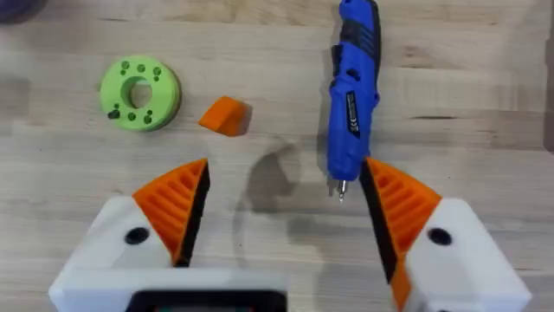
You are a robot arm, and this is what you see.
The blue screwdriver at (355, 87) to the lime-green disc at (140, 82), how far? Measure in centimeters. Around 25.5 cm.
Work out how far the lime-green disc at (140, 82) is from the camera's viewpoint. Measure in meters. Around 0.385 m.
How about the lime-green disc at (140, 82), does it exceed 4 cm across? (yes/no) Yes.
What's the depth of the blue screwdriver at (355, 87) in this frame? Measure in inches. Around 13.3 in.
